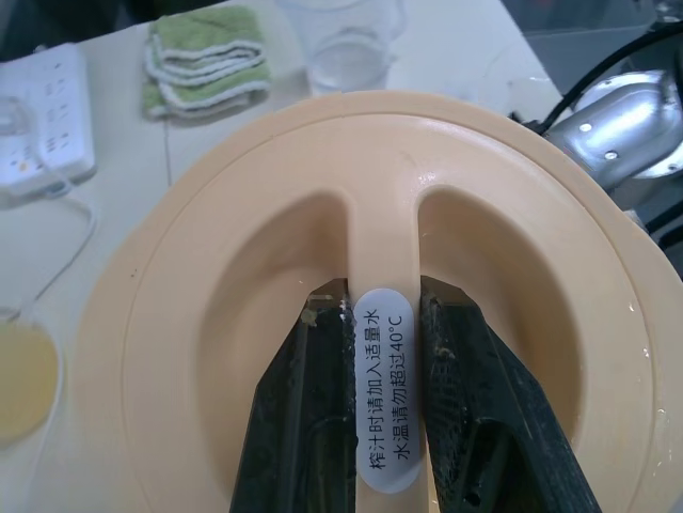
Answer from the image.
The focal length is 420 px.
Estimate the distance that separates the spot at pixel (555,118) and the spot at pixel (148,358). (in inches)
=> 11.1 inches
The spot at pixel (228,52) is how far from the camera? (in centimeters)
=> 45.2 centimeters
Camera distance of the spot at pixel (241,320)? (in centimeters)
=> 11.3 centimeters
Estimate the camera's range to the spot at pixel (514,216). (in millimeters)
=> 101 millimeters
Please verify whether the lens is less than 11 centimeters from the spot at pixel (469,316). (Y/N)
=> Y
